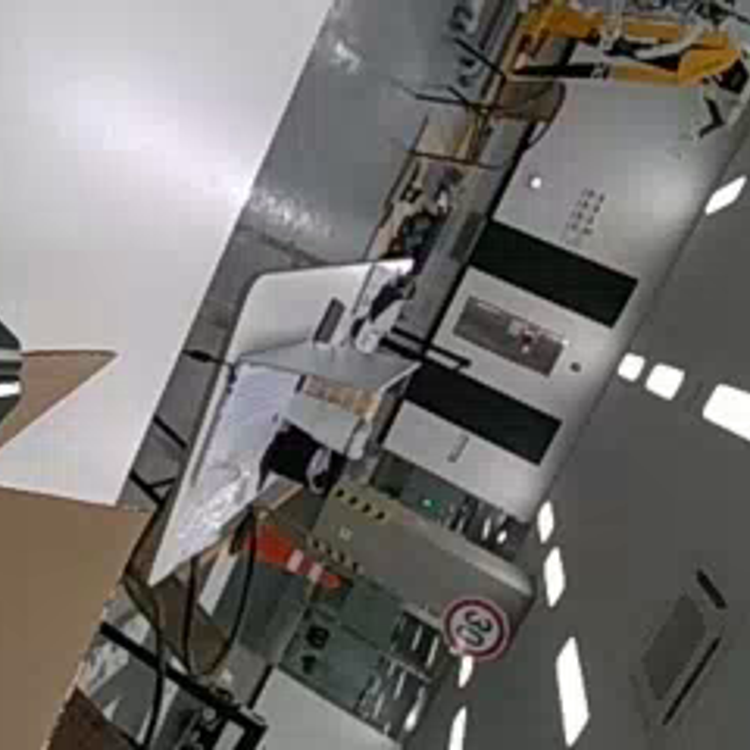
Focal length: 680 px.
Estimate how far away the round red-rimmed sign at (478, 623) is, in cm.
481.5
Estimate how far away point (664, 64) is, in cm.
531.5
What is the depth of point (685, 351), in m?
6.660
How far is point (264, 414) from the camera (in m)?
1.318
